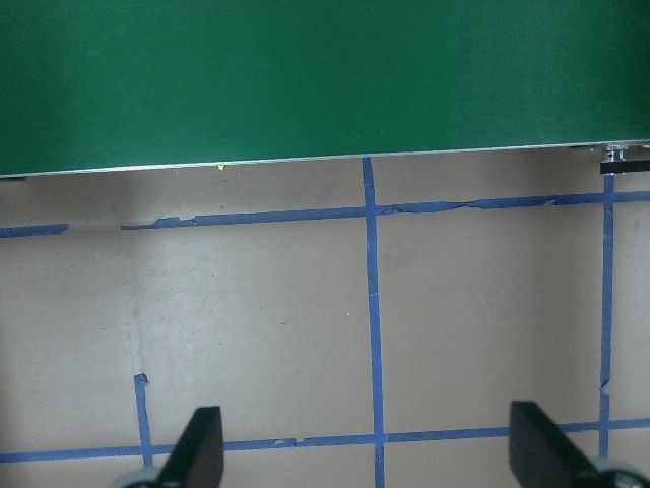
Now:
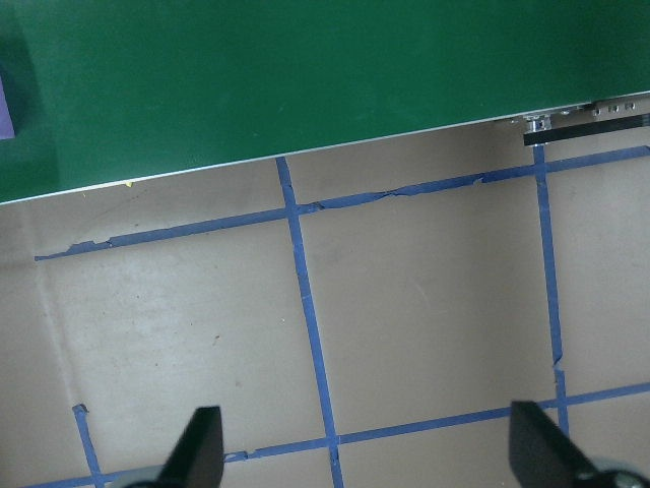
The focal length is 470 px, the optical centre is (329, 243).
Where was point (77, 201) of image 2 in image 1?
[170, 178]
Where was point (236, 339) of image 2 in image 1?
[300, 327]
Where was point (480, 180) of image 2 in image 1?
[552, 202]
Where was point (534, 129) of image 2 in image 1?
[613, 159]
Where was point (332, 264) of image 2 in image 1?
[402, 266]
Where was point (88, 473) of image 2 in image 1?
[139, 443]
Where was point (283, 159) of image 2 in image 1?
[369, 160]
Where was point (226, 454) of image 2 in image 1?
[275, 440]
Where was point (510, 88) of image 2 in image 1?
[601, 118]
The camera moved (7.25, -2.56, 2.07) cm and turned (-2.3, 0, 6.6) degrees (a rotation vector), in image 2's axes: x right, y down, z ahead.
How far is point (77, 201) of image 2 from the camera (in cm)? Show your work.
Same point in image 1: (170, 178)
Lens distortion: small
With the camera's turn undone = (170, 178) rotated by (2.3, 0, -6.6) degrees = (162, 178)
Disparity in x = 162 - 77 = 85 px
Pixels from centre = 162 - 329 = -167 px
Depth = (focal length * move right - pixels from centre * move ahead) / disparity = (470 * 7.25 - (-167) * 2.07) / 85 = (3407.5 - (-345.69)) / 85 = 3753.19 / 85 = 44.2 cm
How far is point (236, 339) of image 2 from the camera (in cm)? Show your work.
Same point in image 1: (300, 327)
Lens distortion: small
With the camera's turn undone = (300, 327) rotated by (2.3, 0, -6.6) degrees = (309, 310)
Disparity in x = 309 - 236 = 73 px
Pixels from centre = 309 - 329 = -20 px
Depth = (focal length * move right - pixels from centre * move ahead) / disparity = (470 * 7.25 - (-20) * 2.07) / 73 = (3407.5 - (-41.4)) / 73 = 3448.9 / 73 = 47.2 cm
